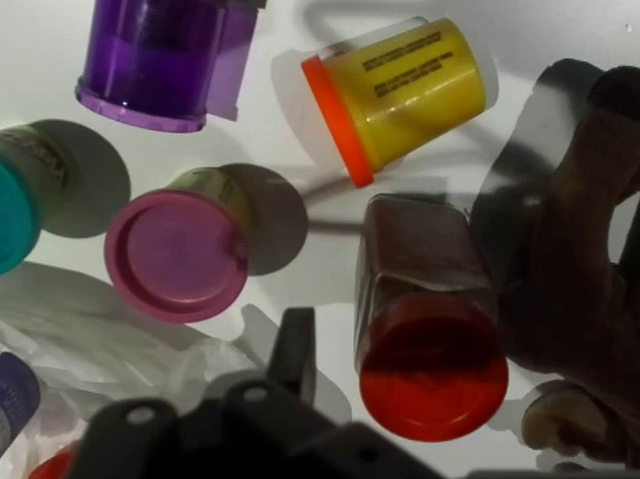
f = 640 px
**Question:** Which has the lower depth value, the spot at pixel [426, 125] or the red-capped jar at [427, 309]?
**Answer:** the red-capped jar at [427, 309]

**Question:** Given the spot at pixel [125, 121] and the cap at [435, 397], return the one closer to the camera.
**Answer:** the cap at [435, 397]

**Question:** If I'm looking through this camera, how far away is the spot at pixel [232, 171]?
**Answer:** 278 mm

